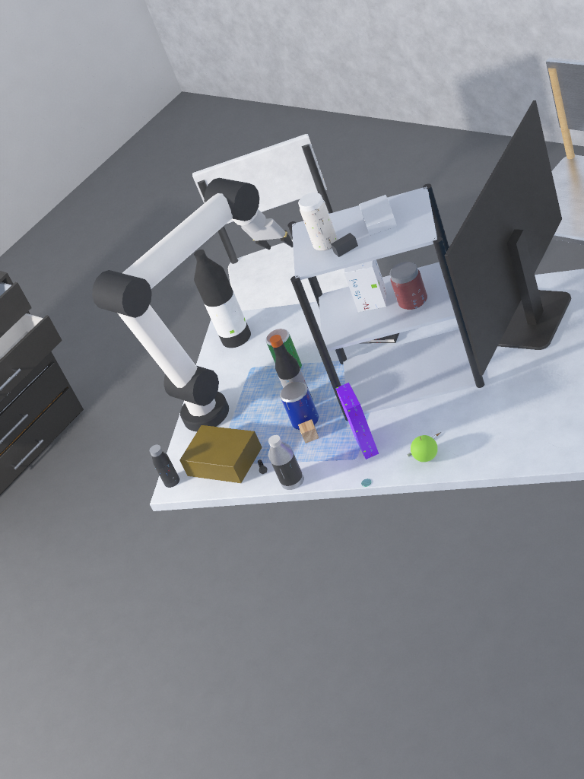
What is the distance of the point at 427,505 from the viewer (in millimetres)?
4493

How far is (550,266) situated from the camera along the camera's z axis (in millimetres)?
5182

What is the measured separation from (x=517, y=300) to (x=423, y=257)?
1.95 metres

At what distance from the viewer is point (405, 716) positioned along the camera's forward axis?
3.93 metres

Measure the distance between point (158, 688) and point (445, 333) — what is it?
147.7cm

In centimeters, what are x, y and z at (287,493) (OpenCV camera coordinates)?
(-1.0, 25.7, 343.2)

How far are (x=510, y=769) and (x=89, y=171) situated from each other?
4.00m

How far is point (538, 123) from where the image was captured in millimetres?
3534

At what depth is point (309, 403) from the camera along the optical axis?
11.610ft

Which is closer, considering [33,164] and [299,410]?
[299,410]

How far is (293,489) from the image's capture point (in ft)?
11.27

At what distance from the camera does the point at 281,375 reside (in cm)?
356.3

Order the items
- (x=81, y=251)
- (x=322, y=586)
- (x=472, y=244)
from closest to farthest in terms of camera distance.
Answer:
(x=472, y=244), (x=322, y=586), (x=81, y=251)

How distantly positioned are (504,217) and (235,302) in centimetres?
83.4

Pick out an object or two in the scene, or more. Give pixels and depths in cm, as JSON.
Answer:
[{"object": "block", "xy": [344, 244], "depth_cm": 326.3}]

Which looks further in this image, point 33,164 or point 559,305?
point 33,164

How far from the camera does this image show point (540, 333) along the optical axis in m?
3.56

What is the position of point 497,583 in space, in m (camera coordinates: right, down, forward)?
(0.619, 0.582, 4.176)
